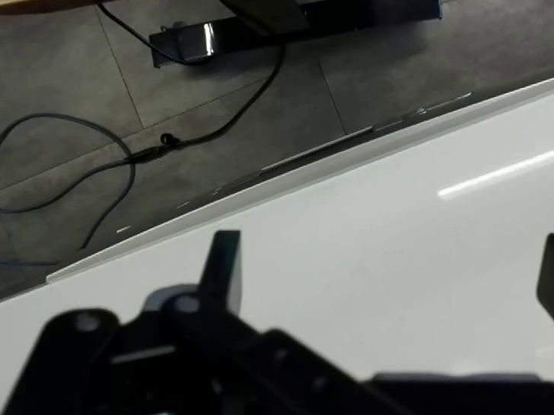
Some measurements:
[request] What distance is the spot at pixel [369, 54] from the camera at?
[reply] It's about 1.37 m away.
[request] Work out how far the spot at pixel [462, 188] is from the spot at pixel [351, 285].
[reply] They're about 0.12 m apart.
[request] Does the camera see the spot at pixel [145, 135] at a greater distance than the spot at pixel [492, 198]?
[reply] Yes.
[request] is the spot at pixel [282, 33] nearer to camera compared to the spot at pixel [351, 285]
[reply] No.
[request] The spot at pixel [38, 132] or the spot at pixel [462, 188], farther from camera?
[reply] That's the spot at pixel [38, 132].
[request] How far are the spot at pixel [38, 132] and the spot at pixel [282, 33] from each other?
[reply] Somewhere around 0.72 m.
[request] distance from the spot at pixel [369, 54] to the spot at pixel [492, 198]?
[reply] Straight line: 1.00 m.
